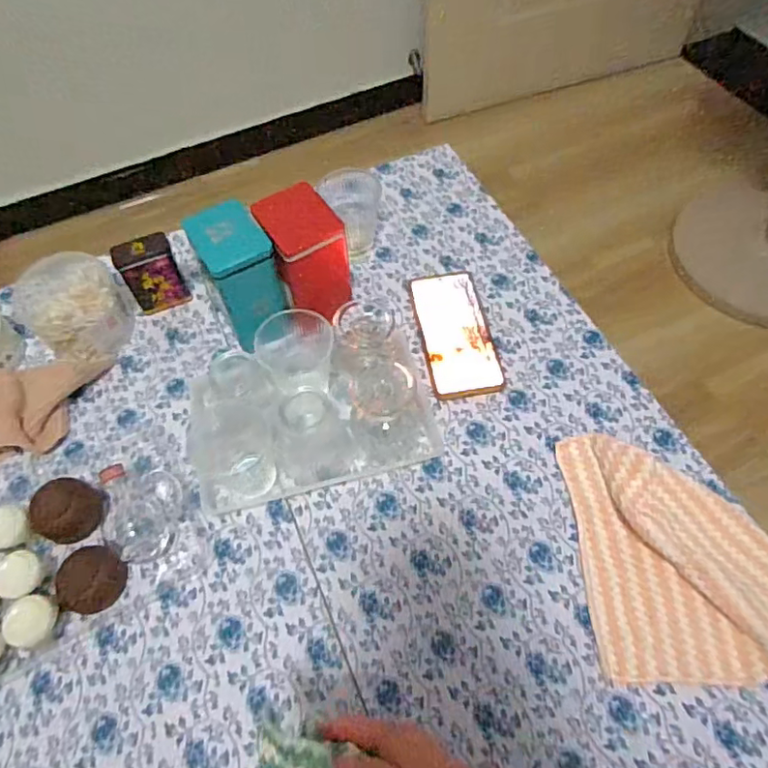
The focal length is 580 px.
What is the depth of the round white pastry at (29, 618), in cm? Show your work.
Edges: (1, 622), (57, 622)
Actual size parallel to the image plane ≈ 4.8 cm
Size in pixels = 57 - 1 = 56 px
Distance = focal length * actual size / size in pixels = 580 * 4.8 / 56 = 49.7 cm
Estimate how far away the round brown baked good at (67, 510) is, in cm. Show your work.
Edges: (27, 510), (106, 510)
Actual size parallel to the image plane ≈ 7.5 cm
Size in pixels = 106 - 27 = 79 px
Distance = focal length * actual size / size in pixels = 580 * 7.5 / 79 = 55.1 cm
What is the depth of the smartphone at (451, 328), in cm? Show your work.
Edges: (442, 274), (472, 396)
Actual size parallel to the image plane ≈ 14.1 cm
Size in pixels = sqrt((472 - 442)^2 + (396 - 274)^2) = 126 px
Distance = focal length * actual size / size in pixels = 580 * 14.1 / 126 = 64.9 cm
